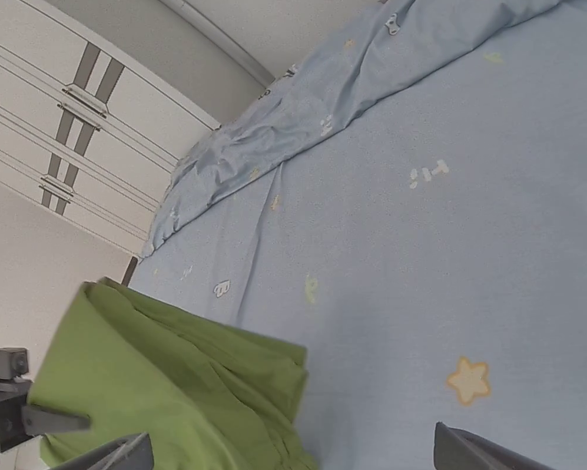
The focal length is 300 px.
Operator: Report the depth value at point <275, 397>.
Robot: 25.3cm
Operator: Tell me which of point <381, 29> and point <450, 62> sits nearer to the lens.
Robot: point <450, 62>
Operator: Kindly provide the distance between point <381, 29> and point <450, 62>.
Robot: 16.1cm
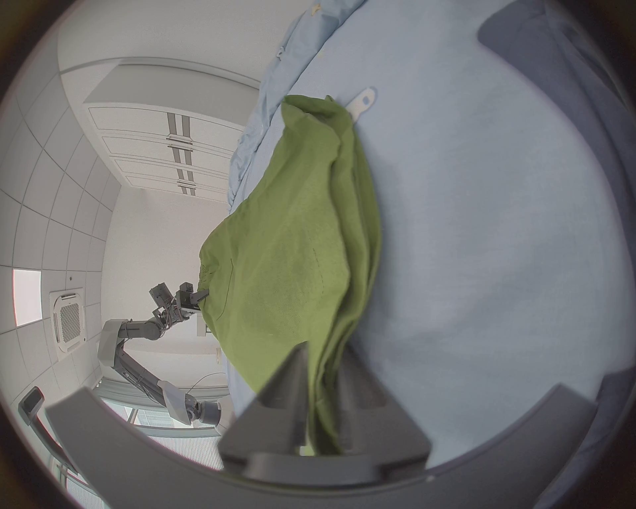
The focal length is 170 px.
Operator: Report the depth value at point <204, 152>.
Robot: 122.4cm
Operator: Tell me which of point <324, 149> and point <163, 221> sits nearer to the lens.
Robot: point <324, 149>
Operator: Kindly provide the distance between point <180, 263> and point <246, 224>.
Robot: 290.5cm
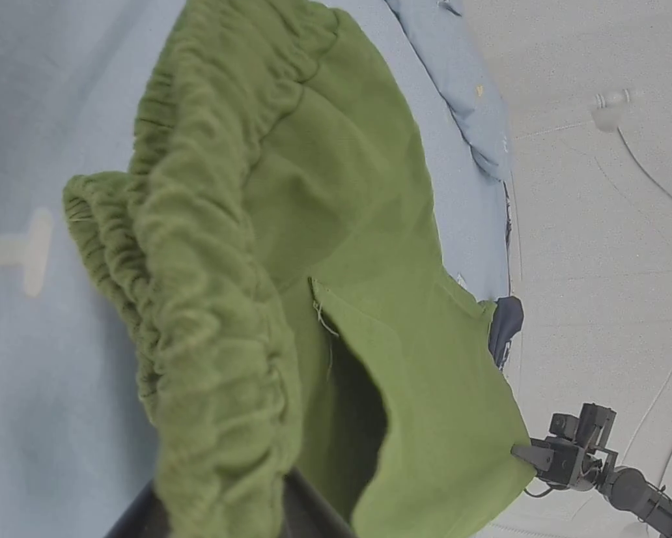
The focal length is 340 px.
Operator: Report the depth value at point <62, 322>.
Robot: 8.4cm
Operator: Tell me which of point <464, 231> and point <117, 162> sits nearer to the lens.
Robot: point <117, 162>
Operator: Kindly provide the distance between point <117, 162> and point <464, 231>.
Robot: 55.3cm
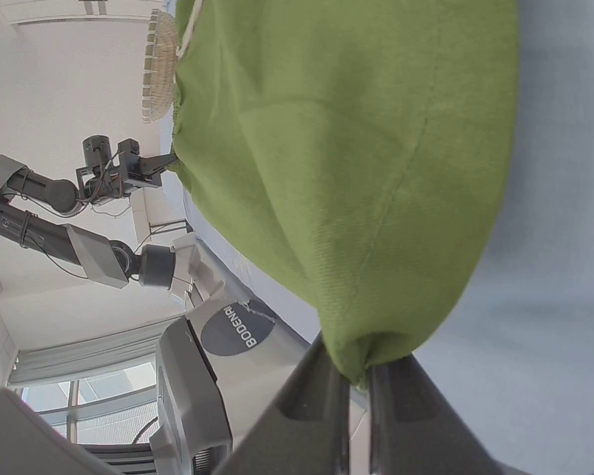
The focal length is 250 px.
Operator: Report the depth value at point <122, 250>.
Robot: 43.9cm
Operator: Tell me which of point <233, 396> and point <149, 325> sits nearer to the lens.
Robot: point <233, 396>
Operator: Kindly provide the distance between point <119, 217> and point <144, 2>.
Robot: 237.0cm
